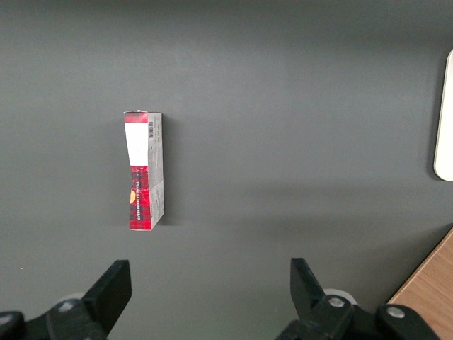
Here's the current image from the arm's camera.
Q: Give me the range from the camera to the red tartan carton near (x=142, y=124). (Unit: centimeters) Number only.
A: 42.2
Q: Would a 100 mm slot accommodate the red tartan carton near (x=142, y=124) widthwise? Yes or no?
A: Yes
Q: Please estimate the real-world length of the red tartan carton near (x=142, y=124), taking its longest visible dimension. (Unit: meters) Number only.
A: 0.206
